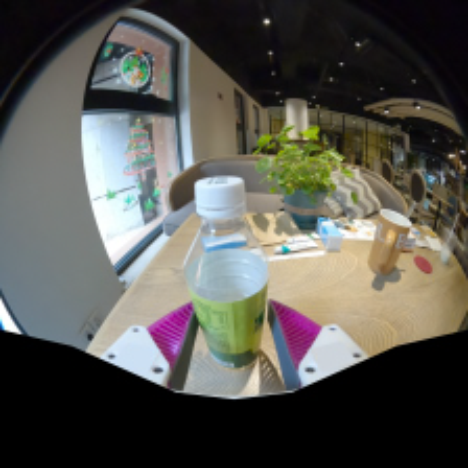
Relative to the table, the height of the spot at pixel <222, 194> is 212 mm.
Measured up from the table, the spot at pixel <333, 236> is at 38 mm.
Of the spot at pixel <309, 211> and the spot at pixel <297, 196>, the spot at pixel <309, 211> is lower.
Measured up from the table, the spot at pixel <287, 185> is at 131 mm.
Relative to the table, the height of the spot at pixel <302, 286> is 0 mm.
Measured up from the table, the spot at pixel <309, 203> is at 78 mm.
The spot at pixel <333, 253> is 0 mm above the table.
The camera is 237 mm above the table.
